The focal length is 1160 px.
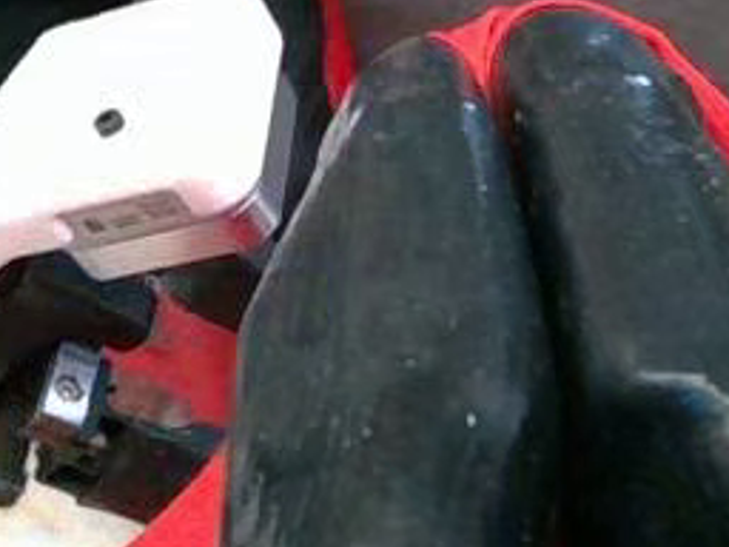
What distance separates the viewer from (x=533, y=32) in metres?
0.08

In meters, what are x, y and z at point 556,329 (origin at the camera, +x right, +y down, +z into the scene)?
(0.010, 0.003, 0.063)

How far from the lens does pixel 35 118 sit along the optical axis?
0.21 metres

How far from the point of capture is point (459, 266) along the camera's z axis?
6.1cm

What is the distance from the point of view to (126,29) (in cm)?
21.2

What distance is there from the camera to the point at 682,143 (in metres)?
0.07

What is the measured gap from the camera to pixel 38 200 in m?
0.21

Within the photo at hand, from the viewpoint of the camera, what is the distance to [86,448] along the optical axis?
26.1cm

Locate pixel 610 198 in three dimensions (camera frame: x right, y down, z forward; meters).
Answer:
(0.014, -0.004, 0.065)

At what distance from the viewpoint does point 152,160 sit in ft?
0.64

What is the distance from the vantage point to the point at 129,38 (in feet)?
0.69

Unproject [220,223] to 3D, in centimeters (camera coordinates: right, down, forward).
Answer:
(-2.5, -0.9, 19.9)
